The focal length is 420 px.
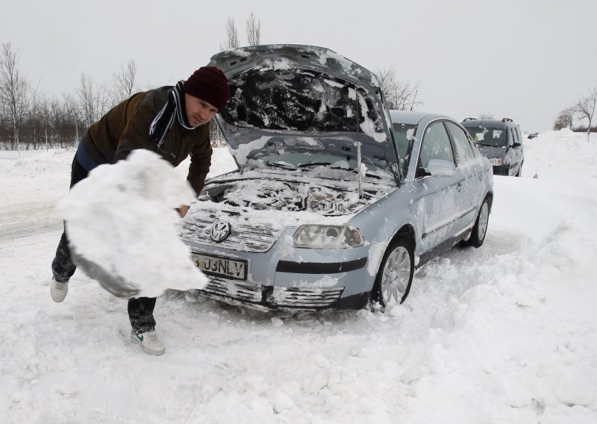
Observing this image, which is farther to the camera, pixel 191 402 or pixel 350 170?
pixel 350 170

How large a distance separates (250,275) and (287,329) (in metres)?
0.49

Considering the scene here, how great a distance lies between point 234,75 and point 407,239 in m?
1.90

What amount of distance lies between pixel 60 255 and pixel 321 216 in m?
1.73

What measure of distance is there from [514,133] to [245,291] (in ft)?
36.1

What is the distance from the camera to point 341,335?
2842mm

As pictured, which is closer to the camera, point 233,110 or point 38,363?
point 38,363

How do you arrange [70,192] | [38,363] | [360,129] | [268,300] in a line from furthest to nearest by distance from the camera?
[360,129] > [268,300] > [38,363] > [70,192]

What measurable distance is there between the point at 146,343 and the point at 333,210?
1.54m

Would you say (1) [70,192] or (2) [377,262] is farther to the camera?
(2) [377,262]

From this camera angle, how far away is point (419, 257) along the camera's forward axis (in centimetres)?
362

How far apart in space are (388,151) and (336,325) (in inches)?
55.7

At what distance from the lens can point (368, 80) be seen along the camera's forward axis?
2.91 meters

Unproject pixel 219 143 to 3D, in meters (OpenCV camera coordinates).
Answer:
(-6.03, -5.18, 31.81)

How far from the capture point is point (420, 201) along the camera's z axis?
350 centimetres

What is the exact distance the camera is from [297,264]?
2736 millimetres

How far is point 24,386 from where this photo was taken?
213 cm

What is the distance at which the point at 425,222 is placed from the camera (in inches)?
142

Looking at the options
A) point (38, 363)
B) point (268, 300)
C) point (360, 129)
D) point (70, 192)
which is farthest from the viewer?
point (360, 129)

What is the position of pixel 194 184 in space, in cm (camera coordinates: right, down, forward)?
(-72, -19, 288)

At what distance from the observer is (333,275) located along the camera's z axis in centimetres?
278

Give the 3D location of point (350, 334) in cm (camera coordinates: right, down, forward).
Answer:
(36, 84, 288)

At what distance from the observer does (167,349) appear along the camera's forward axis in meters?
2.59
